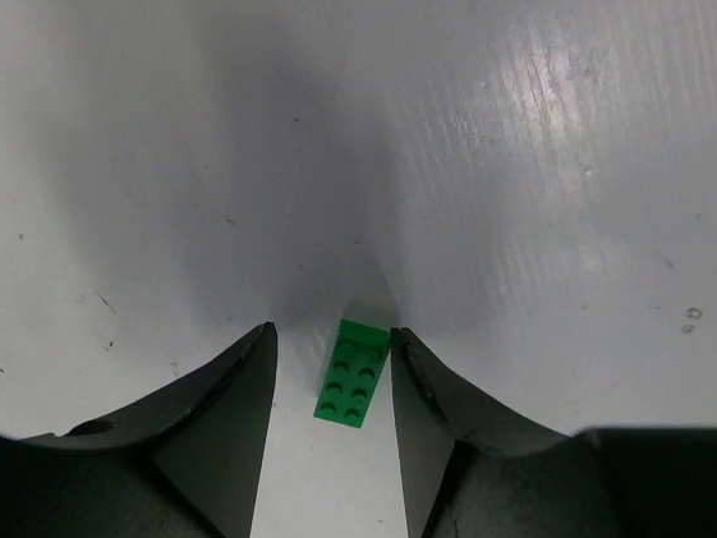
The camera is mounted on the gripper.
Estimate the real-world distance between point (496, 376) and point (418, 156). Report lengths in m.
Answer:
0.074 m.
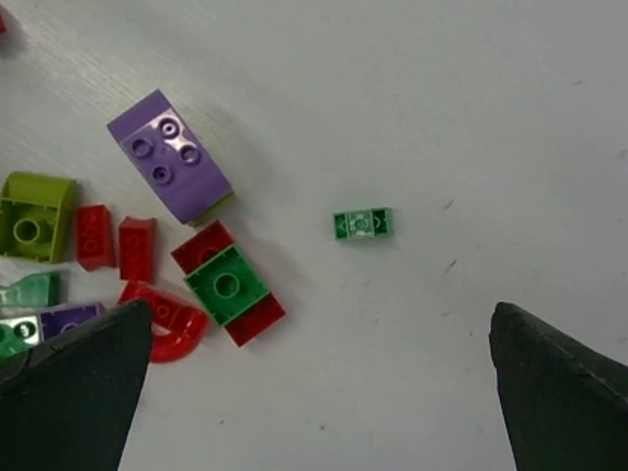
Estimate the real-world distance between point (141, 277) and point (366, 402). Report lengths in m.
Answer:
0.149 m.
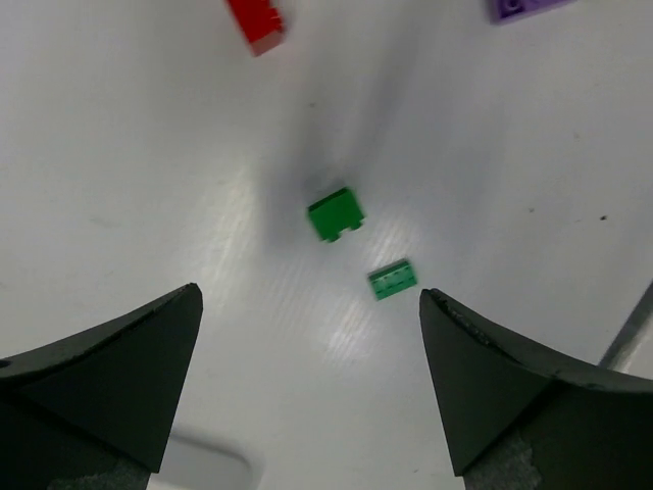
Estimate the real-world distance between point (87, 391) and point (51, 195). Report lengths in m.
Answer:
0.237 m.
